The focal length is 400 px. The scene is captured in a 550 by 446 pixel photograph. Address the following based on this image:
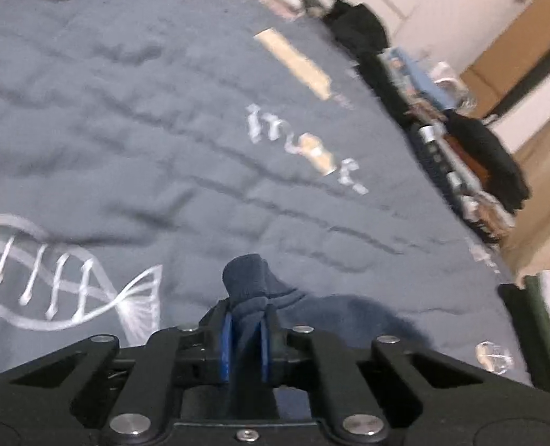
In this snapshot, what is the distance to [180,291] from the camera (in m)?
0.21

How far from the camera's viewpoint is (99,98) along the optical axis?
0.836 ft

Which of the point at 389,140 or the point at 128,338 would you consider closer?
the point at 128,338

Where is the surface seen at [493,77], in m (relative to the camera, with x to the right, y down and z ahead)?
(1.153, -0.746, 1.751)

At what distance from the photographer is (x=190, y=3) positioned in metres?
0.57

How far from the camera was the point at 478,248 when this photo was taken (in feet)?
2.60

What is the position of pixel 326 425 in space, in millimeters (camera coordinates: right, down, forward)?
(9, 35, 62)

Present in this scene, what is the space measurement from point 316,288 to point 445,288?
28.4 centimetres

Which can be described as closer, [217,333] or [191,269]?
[217,333]

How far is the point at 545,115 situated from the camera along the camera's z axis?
1567 mm

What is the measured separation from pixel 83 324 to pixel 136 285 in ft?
0.13

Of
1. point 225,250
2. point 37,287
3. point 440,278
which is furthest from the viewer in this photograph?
point 440,278

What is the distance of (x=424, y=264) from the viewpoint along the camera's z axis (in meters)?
0.50

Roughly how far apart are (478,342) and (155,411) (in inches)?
20.10

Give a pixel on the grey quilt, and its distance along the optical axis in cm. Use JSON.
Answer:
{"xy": [51, 119], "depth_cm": 20.9}

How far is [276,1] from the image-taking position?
1.19 meters

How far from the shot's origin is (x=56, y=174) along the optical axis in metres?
0.19

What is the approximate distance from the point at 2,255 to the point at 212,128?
0.750 feet
